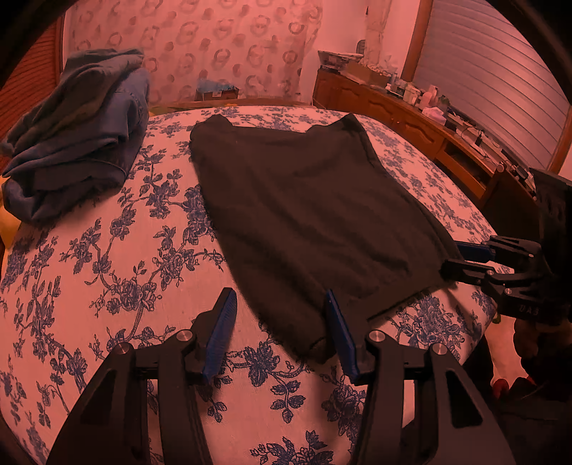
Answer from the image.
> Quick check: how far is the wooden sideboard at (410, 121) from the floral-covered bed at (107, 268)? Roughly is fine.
~158 cm
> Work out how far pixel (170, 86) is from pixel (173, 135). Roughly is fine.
~176 cm
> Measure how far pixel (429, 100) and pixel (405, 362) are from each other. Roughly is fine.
~175 cm
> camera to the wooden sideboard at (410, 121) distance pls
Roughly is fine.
~109 cm
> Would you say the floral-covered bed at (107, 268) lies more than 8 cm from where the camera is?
Yes
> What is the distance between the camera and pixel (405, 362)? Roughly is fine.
~6 cm
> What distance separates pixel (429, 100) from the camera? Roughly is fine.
~105 cm
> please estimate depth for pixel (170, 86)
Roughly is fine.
~134 cm
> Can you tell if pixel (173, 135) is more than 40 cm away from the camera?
No
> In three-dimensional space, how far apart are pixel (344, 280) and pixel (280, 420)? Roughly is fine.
~9 cm
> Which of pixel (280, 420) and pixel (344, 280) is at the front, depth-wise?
Pixel (280, 420)
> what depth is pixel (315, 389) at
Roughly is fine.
~10 cm
